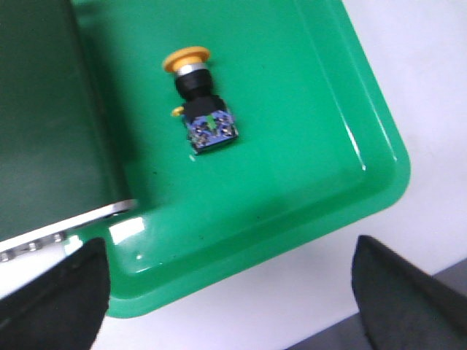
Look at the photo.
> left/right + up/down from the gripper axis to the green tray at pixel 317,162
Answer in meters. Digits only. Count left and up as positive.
[-0.069, -0.034]
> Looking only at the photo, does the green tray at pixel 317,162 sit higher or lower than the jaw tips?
higher
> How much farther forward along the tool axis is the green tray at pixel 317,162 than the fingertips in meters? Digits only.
0.194
